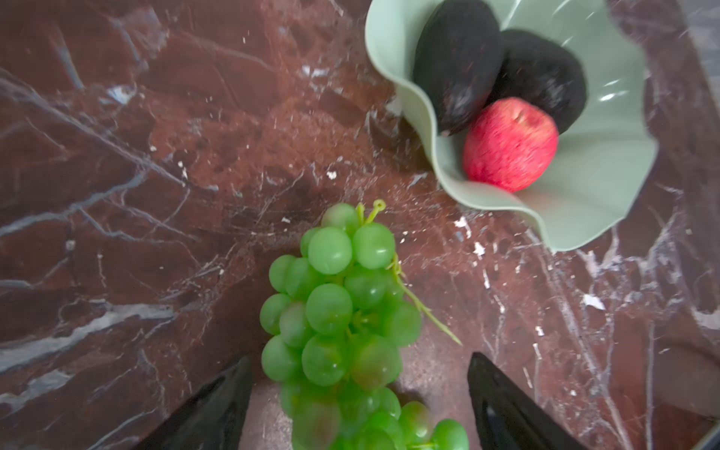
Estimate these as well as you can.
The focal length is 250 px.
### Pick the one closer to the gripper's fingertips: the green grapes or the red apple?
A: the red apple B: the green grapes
B

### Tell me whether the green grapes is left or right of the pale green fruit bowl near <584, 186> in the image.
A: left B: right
A

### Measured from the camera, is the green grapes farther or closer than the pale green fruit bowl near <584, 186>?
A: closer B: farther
A

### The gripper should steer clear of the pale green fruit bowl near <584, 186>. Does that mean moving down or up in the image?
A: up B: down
B

